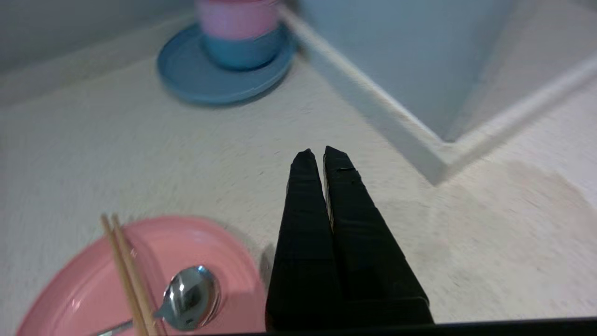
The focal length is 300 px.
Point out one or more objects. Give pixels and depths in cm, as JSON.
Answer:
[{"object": "metal spoon", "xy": [186, 298], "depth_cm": 27.6}, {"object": "pink plate", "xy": [149, 276], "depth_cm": 29.1}]

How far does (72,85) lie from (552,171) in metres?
0.693

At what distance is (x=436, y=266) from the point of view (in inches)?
11.57

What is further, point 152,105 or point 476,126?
point 152,105

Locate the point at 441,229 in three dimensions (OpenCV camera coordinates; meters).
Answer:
(0.150, 0.060, 0.316)

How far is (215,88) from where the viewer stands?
1.488 ft

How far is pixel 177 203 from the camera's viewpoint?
352 millimetres

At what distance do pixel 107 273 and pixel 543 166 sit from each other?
496 millimetres

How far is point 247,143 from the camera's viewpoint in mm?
402

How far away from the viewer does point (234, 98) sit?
436 mm

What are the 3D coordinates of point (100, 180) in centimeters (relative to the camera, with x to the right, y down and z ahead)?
(-24.7, 1.0, 37.8)

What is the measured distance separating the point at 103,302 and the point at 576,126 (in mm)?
585

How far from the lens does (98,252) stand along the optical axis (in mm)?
306

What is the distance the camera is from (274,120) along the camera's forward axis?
1.383ft

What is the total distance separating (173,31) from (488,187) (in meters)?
0.530

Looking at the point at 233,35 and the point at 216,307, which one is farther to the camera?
the point at 233,35

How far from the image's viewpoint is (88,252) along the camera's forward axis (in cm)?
30.6
